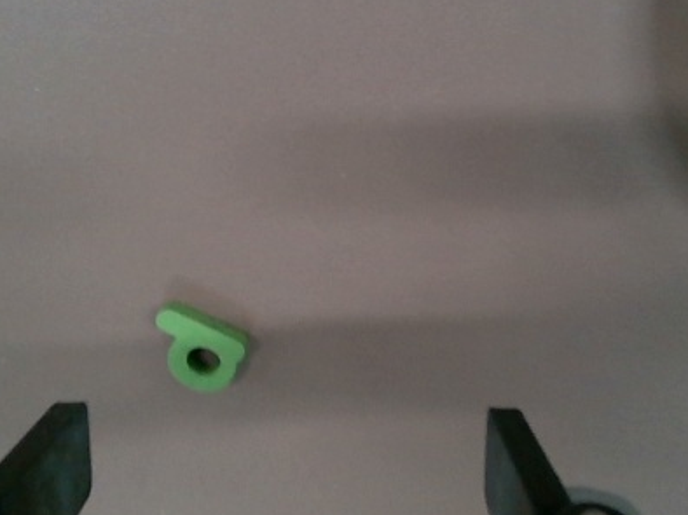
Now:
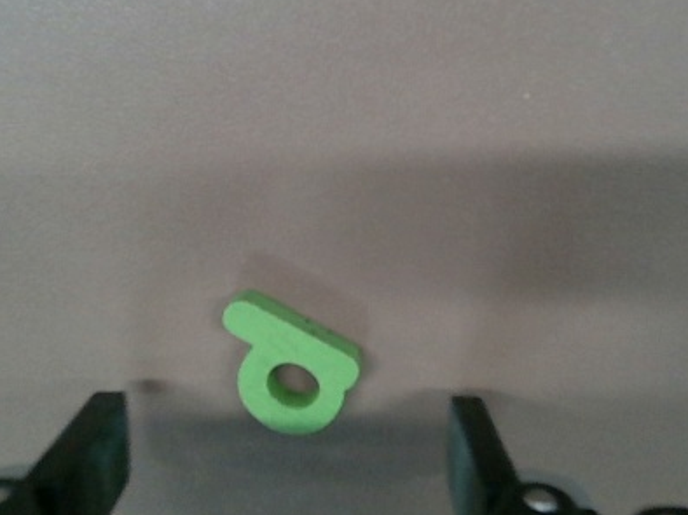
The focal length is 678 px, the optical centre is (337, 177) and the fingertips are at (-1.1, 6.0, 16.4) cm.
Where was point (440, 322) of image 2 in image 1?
[300, 308]
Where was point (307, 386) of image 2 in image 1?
[212, 361]
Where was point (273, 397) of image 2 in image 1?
[191, 369]
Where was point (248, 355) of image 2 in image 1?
[173, 344]
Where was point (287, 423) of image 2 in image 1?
[201, 385]
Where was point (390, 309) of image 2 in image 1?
[265, 310]
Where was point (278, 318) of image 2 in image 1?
[192, 320]
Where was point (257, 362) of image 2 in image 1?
[179, 348]
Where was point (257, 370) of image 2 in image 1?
[179, 354]
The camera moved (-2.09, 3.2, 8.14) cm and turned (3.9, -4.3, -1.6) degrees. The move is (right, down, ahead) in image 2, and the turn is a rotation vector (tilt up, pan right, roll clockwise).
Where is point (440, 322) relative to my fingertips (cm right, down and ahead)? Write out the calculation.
Same point in image 1: (300, 308)
Lens distortion: small
Without the rotation = (300, 308) rotated by (-3.9, 4.3, 1.6) degrees = (346, 356)
Disparity in x = 346 − 440 = -94 px
Pixels from centre = 346 − 337 = 9 px
Depth = (focal length × move right − pixels from centre × move ahead) / disparity = (678 × (-2.09) − 9 × 8.14) / (-94) = (-1417.02 − 73.26) / (-94) = -1490.28 / (-94) = 15.9 cm
Right of the camera = (x − centre x) × depth / focal length = (440 − 337) × 15.9 / 678 = 2.4 cm
Down from the camera = (y − centre y) × depth / focal length = (322 − 177) × 15.9 / 678 = 3.4 cm
Offset = (right, down, depth) − fingertips = (2.4, 3.4, 15.9) − (-1.1, 6.0, 16.4) = (3.5, -2.6, -0.5) cm
Would the fingertips close on that exact spot? no
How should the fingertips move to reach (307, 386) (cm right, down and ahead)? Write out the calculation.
Same point in image 1: (212, 361)
Lens distortion: small
Without the rotation = (212, 361) rotated by (-3.9, 4.3, 1.6) degrees = (256, 406)
Disparity in x = 256 − 307 = -51 px
Pixels from centre = 256 − 337 = -81 px
Depth = (focal length × move right − pixels from centre × move ahead) / disparity = (678 × (-2.09) − (-81) × 8.14) / (-51) = (-1417.02 − (-659.34)) / (-51) = -757.68 / (-51) = 14.9 cm
Right of the camera = (x − centre x) × depth / focal length = (307 − 337) × 14.9 / 678 = -0.7 cm
Down from the camera = (y − centre y) × depth / focal length = (386 − 177) × 14.9 / 678 = 4.6 cm
Offset = (right, down, depth) − fingertips = (-0.7, 4.6, 14.9) − (-1.1, 6.0, 16.4) = (0.4, -1.4, -1.5) cm
Would the fingertips close on that exact spot? maybe
